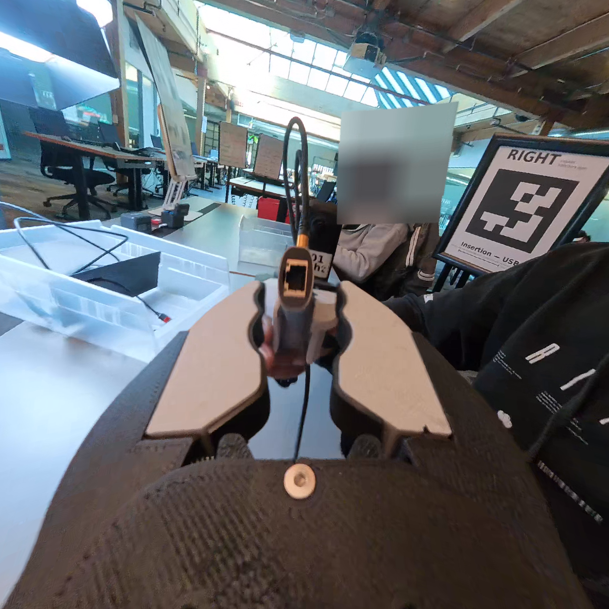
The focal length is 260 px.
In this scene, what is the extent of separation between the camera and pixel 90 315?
0.331 meters

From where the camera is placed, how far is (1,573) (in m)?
0.169

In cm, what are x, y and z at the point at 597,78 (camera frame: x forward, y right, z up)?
(394.9, 436.4, 338.2)

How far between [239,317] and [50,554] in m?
0.070

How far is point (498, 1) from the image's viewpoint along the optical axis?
308.6 centimetres

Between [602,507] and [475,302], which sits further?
[475,302]

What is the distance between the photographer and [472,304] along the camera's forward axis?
0.411 m

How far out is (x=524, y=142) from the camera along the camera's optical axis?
0.575 meters

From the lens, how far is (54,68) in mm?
463

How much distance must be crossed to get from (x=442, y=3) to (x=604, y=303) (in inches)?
209.36

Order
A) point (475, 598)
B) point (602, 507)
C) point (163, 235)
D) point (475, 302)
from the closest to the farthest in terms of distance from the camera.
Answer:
1. point (475, 598)
2. point (602, 507)
3. point (475, 302)
4. point (163, 235)

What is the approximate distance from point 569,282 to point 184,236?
3.042 ft

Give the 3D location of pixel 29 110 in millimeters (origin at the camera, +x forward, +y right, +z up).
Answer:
(2476, -2665, 1878)

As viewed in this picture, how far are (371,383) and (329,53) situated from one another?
672.9 cm

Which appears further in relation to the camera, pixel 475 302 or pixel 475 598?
pixel 475 302

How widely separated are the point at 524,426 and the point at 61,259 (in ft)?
2.339

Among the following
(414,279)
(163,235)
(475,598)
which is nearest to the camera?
(475,598)

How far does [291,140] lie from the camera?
4.546 meters

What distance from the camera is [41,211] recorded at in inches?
109.71

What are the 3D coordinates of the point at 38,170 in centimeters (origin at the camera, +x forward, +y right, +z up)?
(436.7, -453.3, 227.6)

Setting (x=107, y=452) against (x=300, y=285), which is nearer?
(x=107, y=452)

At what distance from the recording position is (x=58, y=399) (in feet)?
0.916

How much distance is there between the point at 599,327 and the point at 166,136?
1.183m
